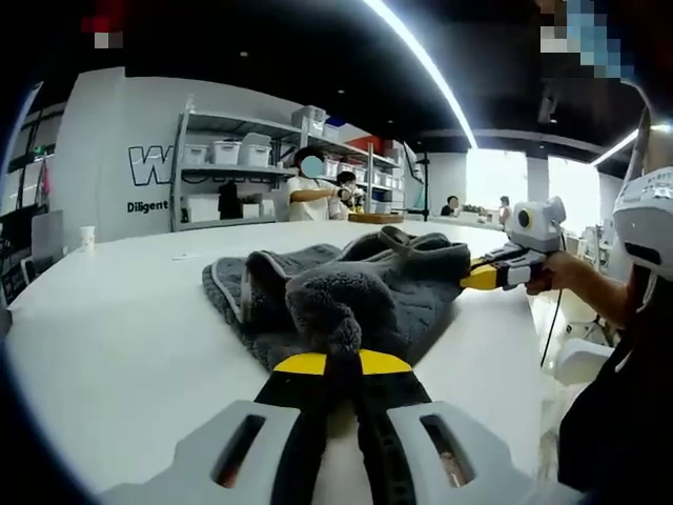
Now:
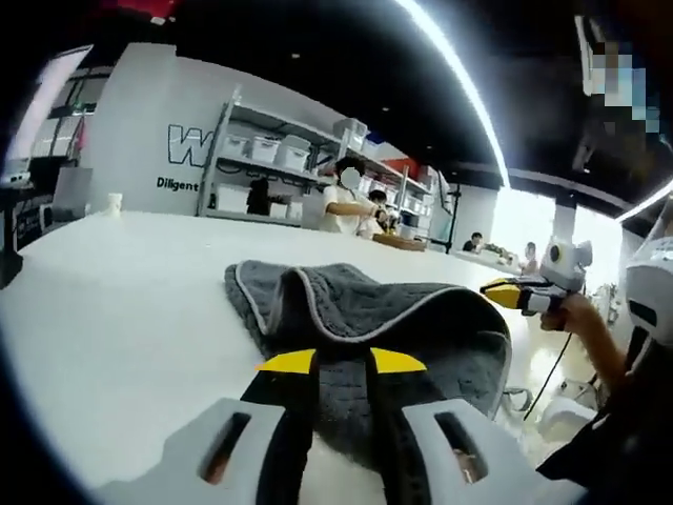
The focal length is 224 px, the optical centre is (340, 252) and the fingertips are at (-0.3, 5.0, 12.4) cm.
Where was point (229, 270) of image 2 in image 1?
[206, 272]
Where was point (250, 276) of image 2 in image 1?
[227, 273]
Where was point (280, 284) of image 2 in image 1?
[246, 269]
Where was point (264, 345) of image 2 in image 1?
[244, 335]
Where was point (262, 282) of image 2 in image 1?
[237, 276]
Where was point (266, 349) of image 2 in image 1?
[246, 338]
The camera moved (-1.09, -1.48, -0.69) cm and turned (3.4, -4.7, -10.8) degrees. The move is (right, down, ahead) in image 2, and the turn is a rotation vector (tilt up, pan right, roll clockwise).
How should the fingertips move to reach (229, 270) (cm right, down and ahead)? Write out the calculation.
Same point in image 1: (206, 272)
Lens distortion: too large to triangulate
Estimated depth ≈ 28.5 cm
Right of the camera ≈ -15.5 cm
Down from the camera ≈ 2.6 cm
From the fingertips = (right, down, depth) − fingertips = (-15.5, 2.6, 28.5) − (-0.3, 5.0, 12.4) = (-15.2, -2.4, 16.1) cm
Would the fingertips close on that exact spot? no
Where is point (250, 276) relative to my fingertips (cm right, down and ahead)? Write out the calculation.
Same point in image 1: (227, 273)
Lens distortion: too large to triangulate
Estimated depth ≈ 27.8 cm
Right of the camera ≈ -11.9 cm
Down from the camera ≈ 3.1 cm
From the fingertips = (right, down, depth) − fingertips = (-11.9, 3.1, 27.8) − (-0.3, 5.0, 12.4) = (-11.6, -1.9, 15.4) cm
Would the fingertips close on that exact spot? no
